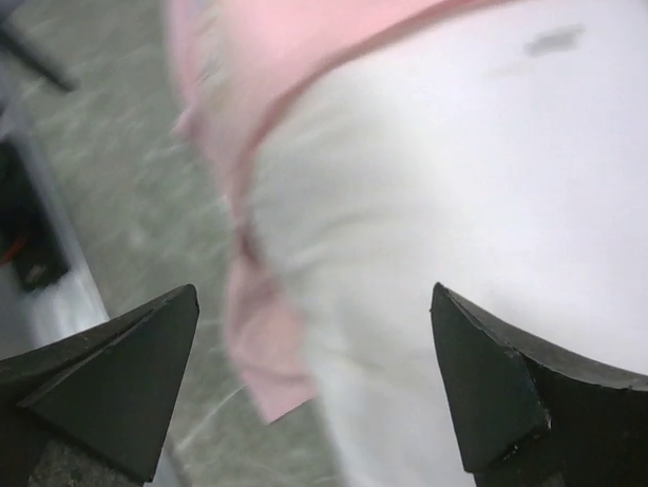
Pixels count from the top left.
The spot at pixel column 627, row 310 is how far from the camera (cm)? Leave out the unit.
18.6
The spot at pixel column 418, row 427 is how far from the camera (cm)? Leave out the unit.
20.4
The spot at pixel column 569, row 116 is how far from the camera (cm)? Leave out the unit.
20.6
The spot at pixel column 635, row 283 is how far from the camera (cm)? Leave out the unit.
18.7
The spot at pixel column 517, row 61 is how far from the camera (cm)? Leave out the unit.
21.7
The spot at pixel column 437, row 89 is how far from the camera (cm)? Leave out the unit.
22.1
